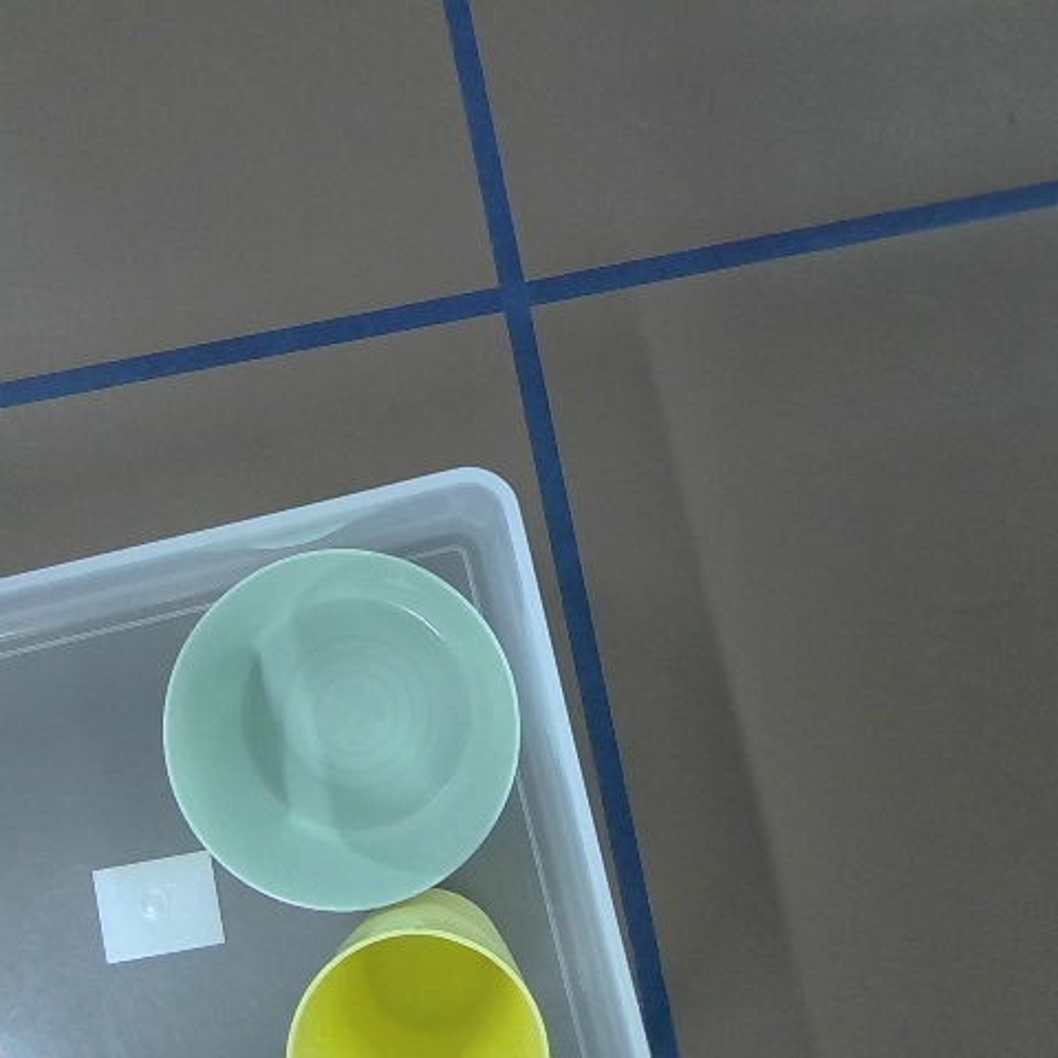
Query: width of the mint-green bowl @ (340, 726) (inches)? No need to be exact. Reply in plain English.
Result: To fit around the mint-green bowl @ (340, 726), the fingers should spread 5 in.
